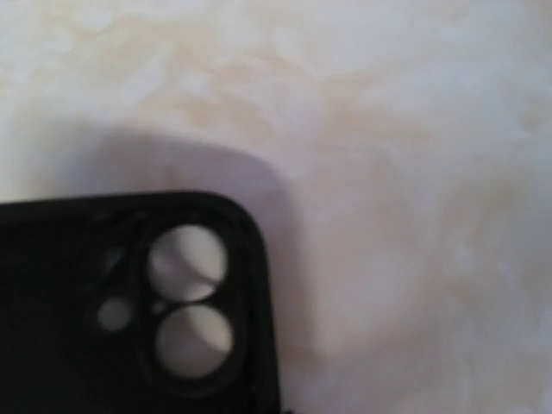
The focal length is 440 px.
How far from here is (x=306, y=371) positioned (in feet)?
0.33

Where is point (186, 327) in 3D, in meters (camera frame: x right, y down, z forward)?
(-0.020, 0.029, 0.102)

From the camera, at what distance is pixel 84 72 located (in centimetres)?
10.5

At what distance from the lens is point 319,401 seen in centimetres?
9.9

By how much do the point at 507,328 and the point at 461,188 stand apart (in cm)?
3.5

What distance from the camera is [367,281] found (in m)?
0.10

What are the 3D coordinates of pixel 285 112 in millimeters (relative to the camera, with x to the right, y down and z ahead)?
(3, -22, 99)

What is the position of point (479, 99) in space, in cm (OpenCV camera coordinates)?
(4.7, -2.5, 9.3)

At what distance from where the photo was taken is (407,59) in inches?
3.75

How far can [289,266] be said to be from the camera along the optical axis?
0.10m

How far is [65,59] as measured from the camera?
0.11 meters

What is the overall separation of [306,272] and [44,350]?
0.226 feet

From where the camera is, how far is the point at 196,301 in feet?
0.33

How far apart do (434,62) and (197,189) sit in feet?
0.20

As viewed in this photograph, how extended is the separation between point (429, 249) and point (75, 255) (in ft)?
0.28

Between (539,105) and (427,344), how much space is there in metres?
0.06

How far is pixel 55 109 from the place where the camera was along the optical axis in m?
0.11

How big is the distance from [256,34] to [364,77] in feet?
0.09
